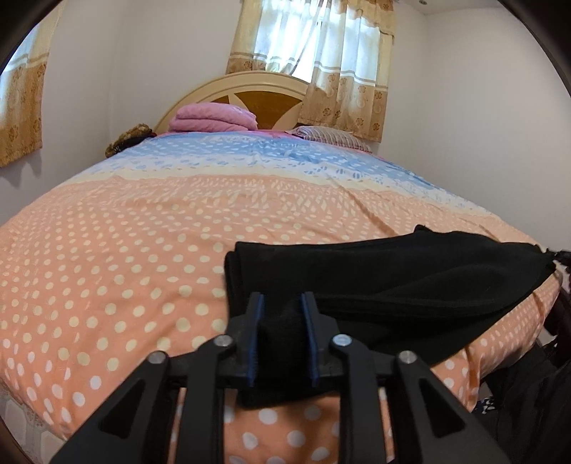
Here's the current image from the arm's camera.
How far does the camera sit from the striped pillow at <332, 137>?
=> 59.3 in
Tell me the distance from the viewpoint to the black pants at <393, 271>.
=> 6.7 in
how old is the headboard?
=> Can't tell its age from a photo.
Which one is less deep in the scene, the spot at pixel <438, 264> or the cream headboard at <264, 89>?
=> the spot at pixel <438, 264>
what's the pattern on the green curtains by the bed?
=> The curtains aren't green, they're cream and tan with a floral pattern.
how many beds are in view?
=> just one
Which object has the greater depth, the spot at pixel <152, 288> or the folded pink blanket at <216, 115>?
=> the folded pink blanket at <216, 115>
